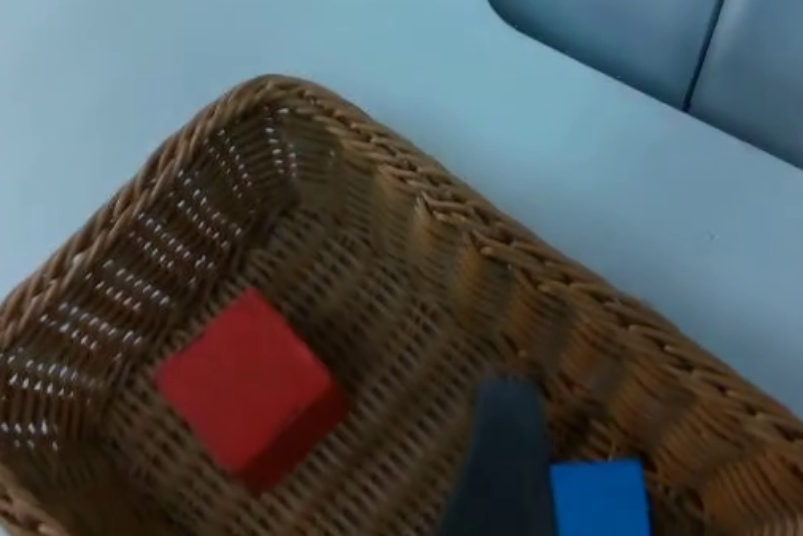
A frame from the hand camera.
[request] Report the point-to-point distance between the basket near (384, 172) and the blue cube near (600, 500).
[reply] Approximately 5.7 inches.
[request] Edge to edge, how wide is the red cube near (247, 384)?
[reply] I'd estimate 1.9 inches.
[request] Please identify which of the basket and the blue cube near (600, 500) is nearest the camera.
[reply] The blue cube is in front.
